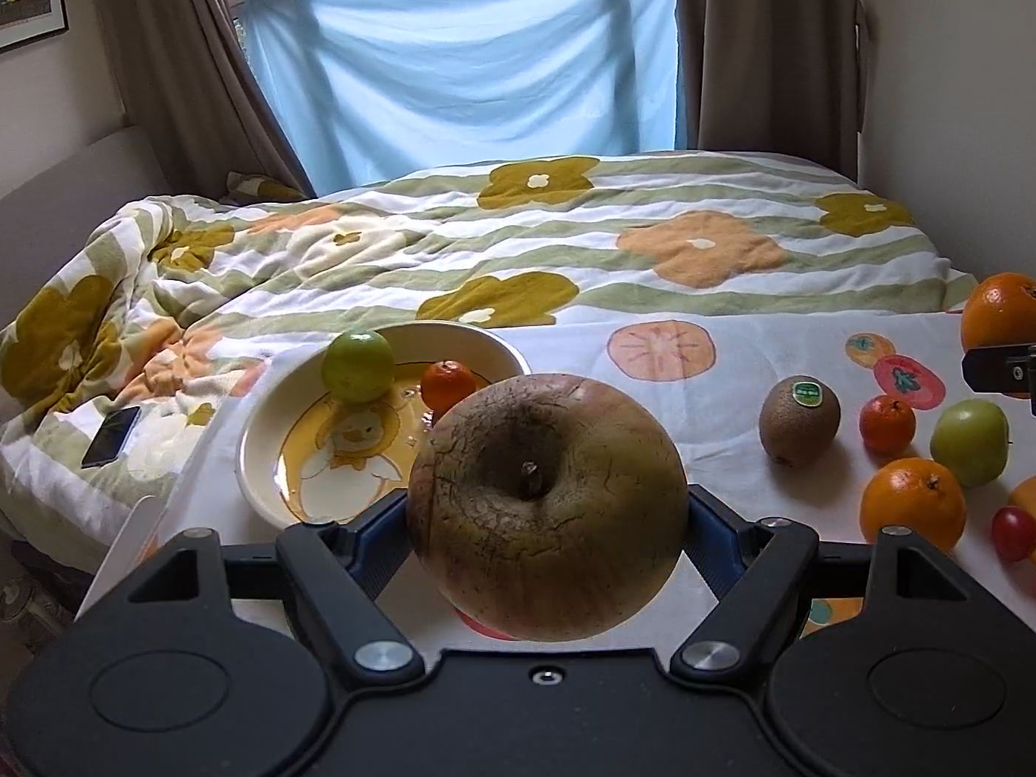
Using pixel coordinates with the origin at the top-left corner, does the dark phone have a larger x value than the orange at x=918, y=494?

no

Dragging both straight at the camera, does the orange at x=918, y=494 reach it before the dark phone?

yes

Pulled directly away from the camera, would the orange at x=918, y=494 lead the way ahead of the dark phone?

no

What sign is the dark phone's horizontal offset from centre if leftward counts as positive, positive or negative?

positive

If an object sitting exactly at the photo's centre swapped places with the orange at x=918, y=494, which way would the orange at x=918, y=494 move, right or left?

left

